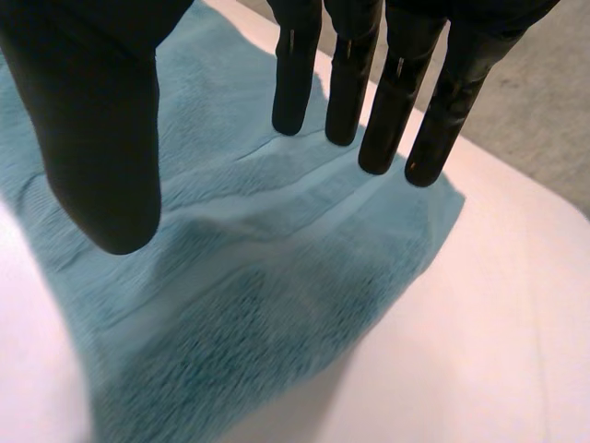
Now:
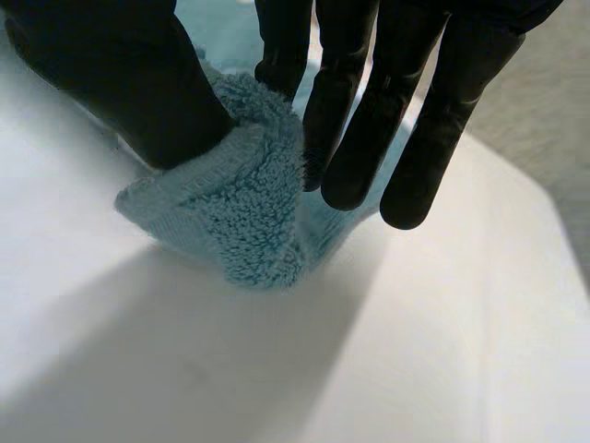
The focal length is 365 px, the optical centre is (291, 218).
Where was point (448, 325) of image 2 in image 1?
[506, 391]
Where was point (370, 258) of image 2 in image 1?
[427, 330]
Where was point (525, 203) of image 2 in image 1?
[563, 233]
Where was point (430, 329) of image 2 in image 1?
[489, 398]
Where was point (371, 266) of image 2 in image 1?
[430, 338]
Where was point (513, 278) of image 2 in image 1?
[561, 327]
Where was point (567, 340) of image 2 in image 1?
out of view
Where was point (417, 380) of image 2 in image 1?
out of view
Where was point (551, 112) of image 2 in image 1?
[583, 135]
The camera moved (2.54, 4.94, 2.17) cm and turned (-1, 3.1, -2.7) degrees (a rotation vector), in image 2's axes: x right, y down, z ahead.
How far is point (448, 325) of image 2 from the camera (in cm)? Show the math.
In image 1: (506, 391)
Lens distortion: small
Without the rotation = (506, 391) rotated by (1, -3.1, 2.7) degrees = (471, 388)
Shift in y = 388 - 325 = 63 px
Pixels from centre = 388 - 218 = 170 px
Depth = (focal length * move down - pixels from centre * move ahead) / shift = (365 * 4.94 - 170 * 2.17) / 63 = (1803.1 - 368.9) / 63 = 1434.2 / 63 = 22.8 cm
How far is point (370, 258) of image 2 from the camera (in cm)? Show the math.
In image 1: (427, 330)
Lens distortion: small
Without the rotation = (427, 330) rotated by (1, -3.1, 2.7) degrees = (399, 327)
Shift in y = 327 - 258 = 69 px
Pixels from centre = 327 - 218 = 109 px
Depth = (focal length * move down - pixels from centre * move ahead) / shift = (365 * 4.94 - 109 * 2.17) / 69 = (1803.1 - 236.53) / 69 = 1566.57 / 69 = 22.7 cm
